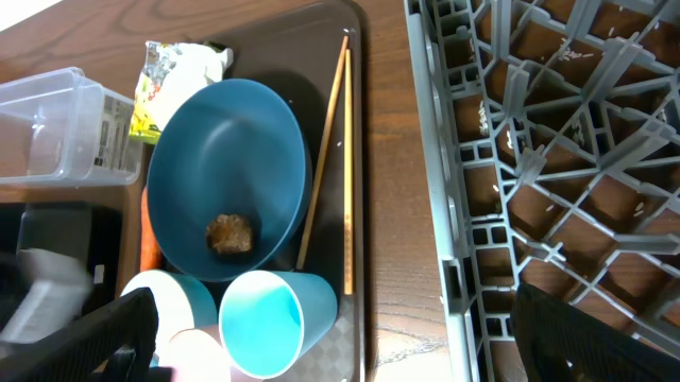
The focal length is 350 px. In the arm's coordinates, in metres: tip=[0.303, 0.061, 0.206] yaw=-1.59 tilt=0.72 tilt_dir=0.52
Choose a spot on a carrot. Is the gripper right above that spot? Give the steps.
Carrot: pixel (150, 260)
Where the gripper would land: (443, 272)
Offset right in the image ≈ -0.331 m
Offset up in the image ≈ 0.005 m
Image right, in the arm's axes = (cos(yaw), sin(yaw)) = (cos(-1.59), sin(-1.59)) = (-0.019, -1.000)
Image up, in the arm's axes = (-sin(yaw), cos(yaw)) = (1.000, -0.019)
Move = offset right * image right + offset up * image up = -0.331 * (-0.019, -1.000) + 0.005 * (1.000, -0.019) = (0.011, 0.331) m
Target = tip + move = (0.303, 0.061) + (0.011, 0.331) = (0.314, 0.392) m
Length of the move = sqrt(0.011^2 + 0.331^2) = 0.331 m
Lined up (within 0.02 m)? 0.331 >= 0.02, so no
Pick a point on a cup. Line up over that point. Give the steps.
Cup: pixel (279, 304)
Where the gripper would land: (443, 272)
Offset right in the image ≈ -0.145 m
Offset up in the image ≈ -0.031 m
Image right, in the arm's axes = (cos(yaw), sin(yaw)) = (cos(-1.59), sin(-1.59)) = (-0.019, -1.000)
Image up, in the arm's axes = (-sin(yaw), cos(yaw)) = (1.000, -0.019)
Move = offset right * image right + offset up * image up = -0.145 * (-0.019, -1.000) + (-0.031) * (1.000, -0.019) = (-0.028, 0.146) m
Target = tip + move = (0.303, 0.061) + (-0.028, 0.146) = (0.275, 0.207) m
Length of the move = sqrt((-0.028)^2 + 0.146^2) = 0.149 m
Lined up before the move (within 0.02 m)? 0.149 >= 0.02, so no
